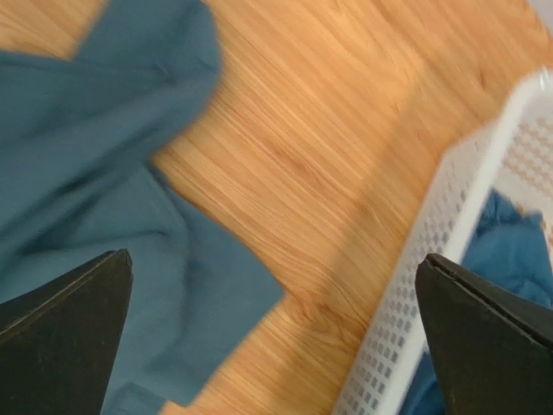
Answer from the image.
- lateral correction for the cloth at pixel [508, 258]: Right.
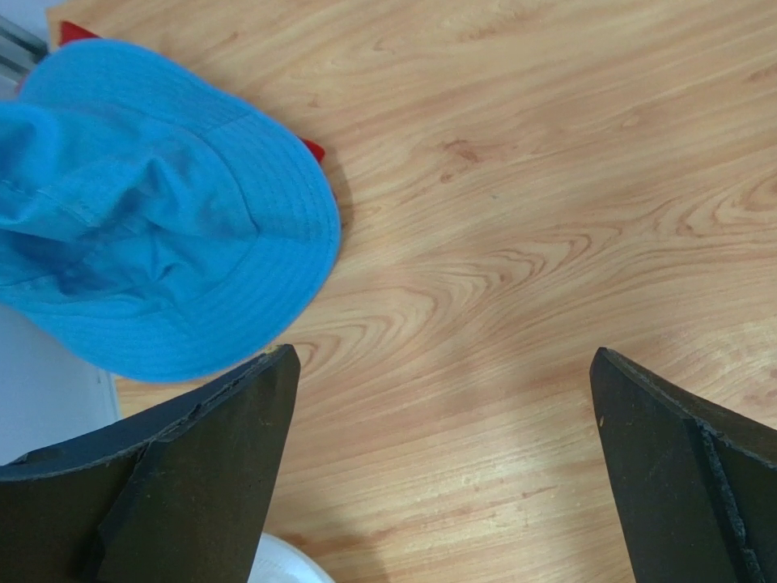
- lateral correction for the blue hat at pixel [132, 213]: Left.
